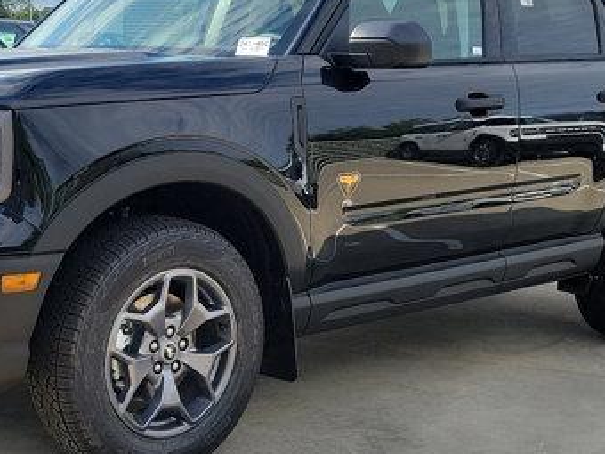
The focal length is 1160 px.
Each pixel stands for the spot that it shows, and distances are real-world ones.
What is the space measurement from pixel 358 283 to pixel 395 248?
211mm

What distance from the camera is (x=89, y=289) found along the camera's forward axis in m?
3.27

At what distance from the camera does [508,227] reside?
467 cm

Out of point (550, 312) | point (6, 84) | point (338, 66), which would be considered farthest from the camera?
point (550, 312)

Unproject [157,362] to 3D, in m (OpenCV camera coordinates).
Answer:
(-0.44, 0.41, 3.54)

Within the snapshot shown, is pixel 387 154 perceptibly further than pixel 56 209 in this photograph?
Yes

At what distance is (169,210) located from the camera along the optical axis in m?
3.74

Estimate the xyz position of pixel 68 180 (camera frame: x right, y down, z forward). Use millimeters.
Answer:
(-648, -128, 3169)

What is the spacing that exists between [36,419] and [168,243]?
1.04 metres

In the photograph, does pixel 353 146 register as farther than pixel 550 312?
No

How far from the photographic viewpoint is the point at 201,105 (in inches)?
139

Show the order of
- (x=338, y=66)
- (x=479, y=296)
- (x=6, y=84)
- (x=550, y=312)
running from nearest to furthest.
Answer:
1. (x=6, y=84)
2. (x=338, y=66)
3. (x=479, y=296)
4. (x=550, y=312)

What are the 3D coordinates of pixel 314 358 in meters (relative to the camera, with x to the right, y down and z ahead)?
(0.05, 0.56, 5.01)

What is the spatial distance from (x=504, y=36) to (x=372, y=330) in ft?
5.22

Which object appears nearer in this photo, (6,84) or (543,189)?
(6,84)

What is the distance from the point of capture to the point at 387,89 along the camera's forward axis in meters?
4.08

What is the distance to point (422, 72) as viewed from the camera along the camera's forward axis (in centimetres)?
424

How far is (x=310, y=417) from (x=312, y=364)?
0.71 m

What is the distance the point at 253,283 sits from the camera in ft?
12.1

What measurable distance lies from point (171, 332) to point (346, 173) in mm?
833

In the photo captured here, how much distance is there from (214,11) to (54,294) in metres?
1.39

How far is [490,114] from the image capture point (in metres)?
4.47

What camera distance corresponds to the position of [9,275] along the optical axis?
3.07 meters
